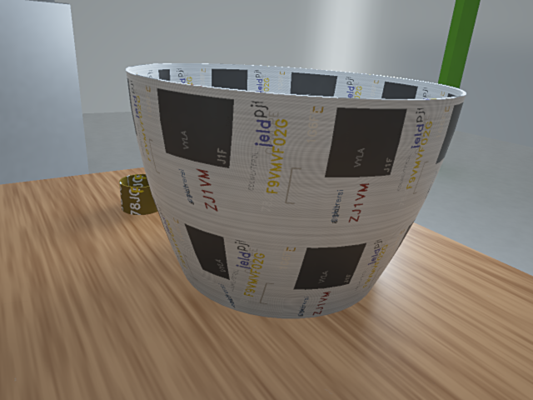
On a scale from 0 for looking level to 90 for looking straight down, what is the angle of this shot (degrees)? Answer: Approx. 22 deg.
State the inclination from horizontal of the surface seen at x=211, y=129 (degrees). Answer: Approx. 86 deg.
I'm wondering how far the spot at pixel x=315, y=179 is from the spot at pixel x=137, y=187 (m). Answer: Approx. 0.252 m.
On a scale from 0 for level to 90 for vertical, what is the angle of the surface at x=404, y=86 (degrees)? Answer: Approx. 87 deg.
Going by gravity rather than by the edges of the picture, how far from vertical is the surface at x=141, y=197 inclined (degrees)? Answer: Approx. 0 deg.
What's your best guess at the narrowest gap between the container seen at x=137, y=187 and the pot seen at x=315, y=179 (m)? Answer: Approx. 0.054 m.
